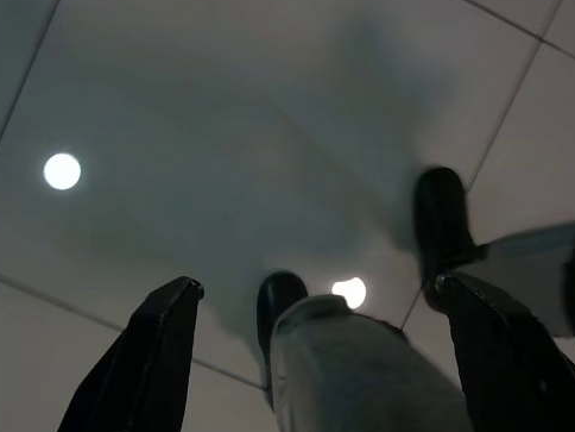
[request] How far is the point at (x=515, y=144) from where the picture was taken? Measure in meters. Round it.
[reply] The point at (x=515, y=144) sits about 0.65 meters away.
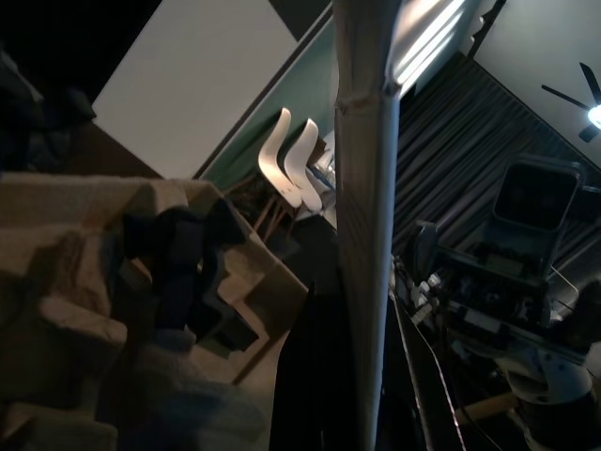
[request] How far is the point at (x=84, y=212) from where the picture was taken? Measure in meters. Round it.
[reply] The point at (x=84, y=212) sits about 0.24 meters away.
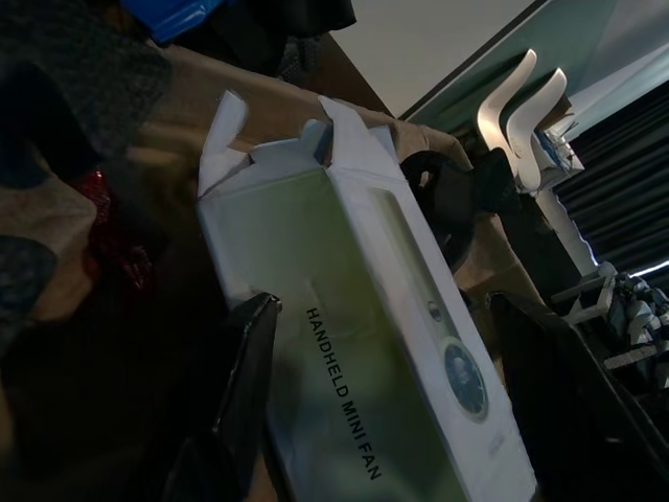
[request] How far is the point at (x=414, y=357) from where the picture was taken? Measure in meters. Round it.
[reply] The point at (x=414, y=357) sits about 0.11 meters away.
